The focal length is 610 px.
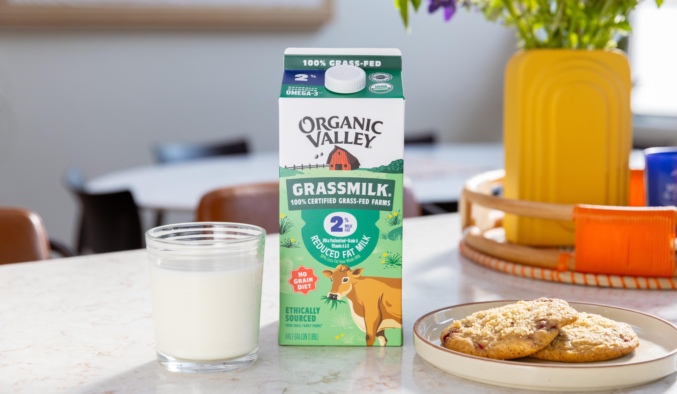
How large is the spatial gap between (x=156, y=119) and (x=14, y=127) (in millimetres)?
779

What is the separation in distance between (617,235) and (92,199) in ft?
5.64

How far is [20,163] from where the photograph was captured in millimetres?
3488

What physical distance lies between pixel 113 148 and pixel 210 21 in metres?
0.97

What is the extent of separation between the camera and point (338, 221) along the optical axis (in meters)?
0.54

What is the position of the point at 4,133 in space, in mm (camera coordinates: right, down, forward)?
(-1883, -359, 3441)

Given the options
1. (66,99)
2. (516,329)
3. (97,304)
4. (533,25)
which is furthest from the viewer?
(66,99)

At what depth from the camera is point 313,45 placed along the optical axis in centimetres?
387

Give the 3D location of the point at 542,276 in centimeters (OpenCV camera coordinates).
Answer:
(26, 10, 79)

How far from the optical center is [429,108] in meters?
4.46

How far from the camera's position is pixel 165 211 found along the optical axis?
7.17ft

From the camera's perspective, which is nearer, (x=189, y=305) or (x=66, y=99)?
(x=189, y=305)

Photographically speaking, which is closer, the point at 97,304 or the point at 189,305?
the point at 189,305

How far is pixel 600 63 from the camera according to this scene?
890 mm

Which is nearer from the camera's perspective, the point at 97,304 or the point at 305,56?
the point at 305,56

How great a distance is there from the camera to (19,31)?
11.1 feet

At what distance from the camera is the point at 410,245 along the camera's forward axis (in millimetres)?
996

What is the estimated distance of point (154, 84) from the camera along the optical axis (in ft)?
12.2

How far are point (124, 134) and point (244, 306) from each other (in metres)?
3.44

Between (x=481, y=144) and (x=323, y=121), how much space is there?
126 inches

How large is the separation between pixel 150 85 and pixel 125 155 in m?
0.45

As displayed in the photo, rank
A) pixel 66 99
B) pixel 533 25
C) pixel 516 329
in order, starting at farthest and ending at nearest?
pixel 66 99
pixel 533 25
pixel 516 329

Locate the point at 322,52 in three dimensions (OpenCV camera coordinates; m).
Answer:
(-0.01, -0.13, 0.56)
